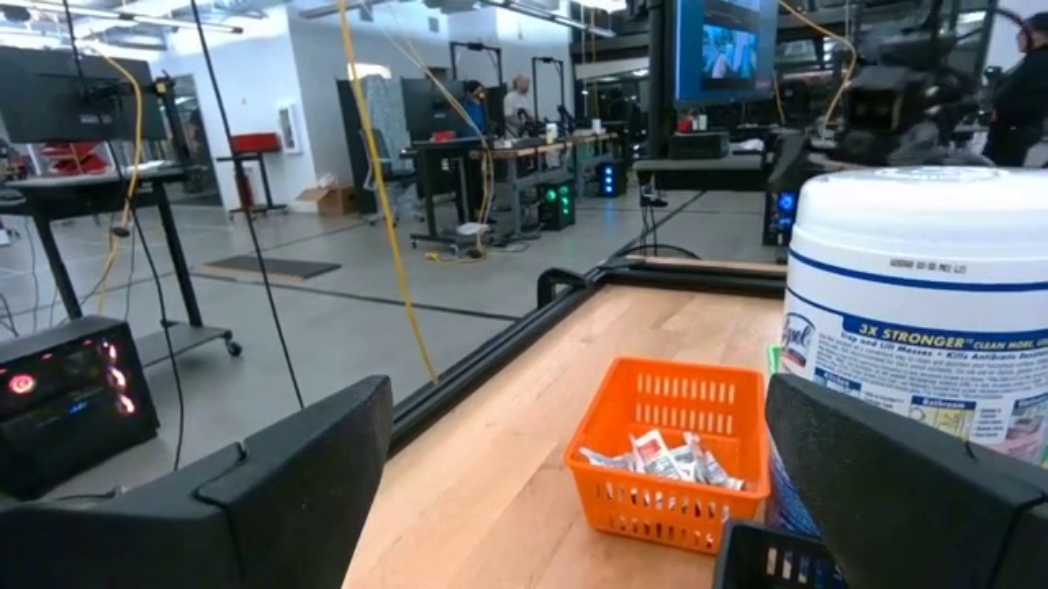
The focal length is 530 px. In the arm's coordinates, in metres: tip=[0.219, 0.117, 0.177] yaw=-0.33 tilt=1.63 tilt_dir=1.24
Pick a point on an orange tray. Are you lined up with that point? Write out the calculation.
Orange tray: at (665, 462)
Going straight down, the gripper lands: below the picture
Gap right in the picture ≈ 0.068 m
Gap up in the picture ≈ 0.209 m
Picture right, in the arm's axes = (cos(yaw), sin(yaw)) = (cos(-0.33), sin(-0.33)) = (0.946, -0.324)
Picture up, in the arm's axes = (-sin(yaw), cos(yaw)) = (0.324, 0.946)
Move = gap right · picture right + gap up · picture up = 0.068 · (0.946, -0.324) + 0.209 · (0.324, 0.946) = (0.132, 0.176) m
Goal = tip + move = (0.219, 0.117) + (0.132, 0.176) = (0.351, 0.293) m
Length of the move = √(0.132² + 0.176²) = 0.220 m
Lined up (within 0.02 m)? 0.220 ≥ 0.02, so no
